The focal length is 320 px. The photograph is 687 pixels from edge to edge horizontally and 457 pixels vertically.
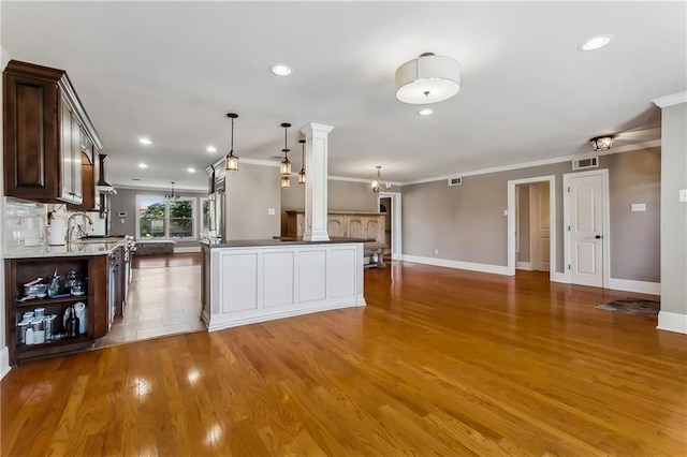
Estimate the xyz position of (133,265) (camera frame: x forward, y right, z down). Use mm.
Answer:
(8234, -5414, 955)

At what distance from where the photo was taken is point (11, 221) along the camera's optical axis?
2.70 meters

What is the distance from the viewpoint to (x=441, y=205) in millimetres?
8453

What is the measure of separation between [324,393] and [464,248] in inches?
261

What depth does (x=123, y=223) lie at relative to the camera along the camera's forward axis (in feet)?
35.5

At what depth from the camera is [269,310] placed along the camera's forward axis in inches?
146

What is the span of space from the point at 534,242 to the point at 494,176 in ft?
6.65

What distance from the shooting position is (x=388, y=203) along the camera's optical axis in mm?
10547

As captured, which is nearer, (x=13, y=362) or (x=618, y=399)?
(x=618, y=399)

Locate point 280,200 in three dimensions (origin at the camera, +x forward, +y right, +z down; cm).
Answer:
(706, -139, -63)

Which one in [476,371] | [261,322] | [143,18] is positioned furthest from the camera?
[261,322]

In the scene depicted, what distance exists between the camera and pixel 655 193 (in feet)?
16.2

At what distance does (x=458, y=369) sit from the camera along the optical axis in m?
2.43

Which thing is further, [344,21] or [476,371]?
[476,371]

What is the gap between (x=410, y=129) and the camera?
440 centimetres

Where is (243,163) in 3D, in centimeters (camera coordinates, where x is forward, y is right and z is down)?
(636, -200, -129)

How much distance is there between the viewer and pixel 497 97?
10.6ft

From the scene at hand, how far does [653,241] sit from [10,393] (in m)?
7.62

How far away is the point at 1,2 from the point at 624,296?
730 centimetres

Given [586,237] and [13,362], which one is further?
[586,237]

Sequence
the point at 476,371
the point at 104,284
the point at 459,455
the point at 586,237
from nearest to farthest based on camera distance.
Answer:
the point at 459,455 → the point at 476,371 → the point at 104,284 → the point at 586,237

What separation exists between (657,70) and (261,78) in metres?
3.38

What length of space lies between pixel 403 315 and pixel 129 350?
9.24 ft
